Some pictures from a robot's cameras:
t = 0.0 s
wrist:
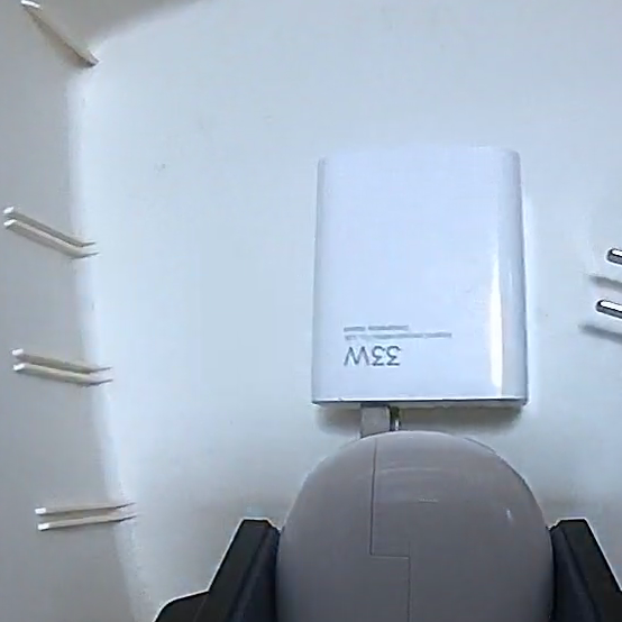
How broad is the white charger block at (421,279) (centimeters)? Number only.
4.4

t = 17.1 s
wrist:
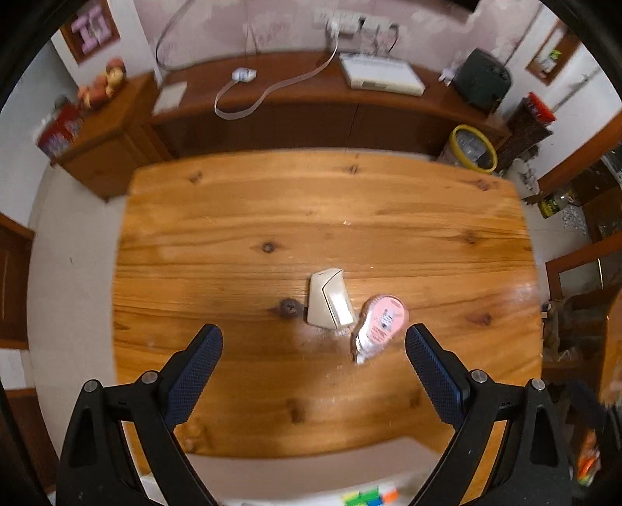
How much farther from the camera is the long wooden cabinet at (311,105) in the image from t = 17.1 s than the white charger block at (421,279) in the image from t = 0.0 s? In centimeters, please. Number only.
61.1

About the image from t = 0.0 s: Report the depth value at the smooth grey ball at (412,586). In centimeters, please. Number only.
10.1

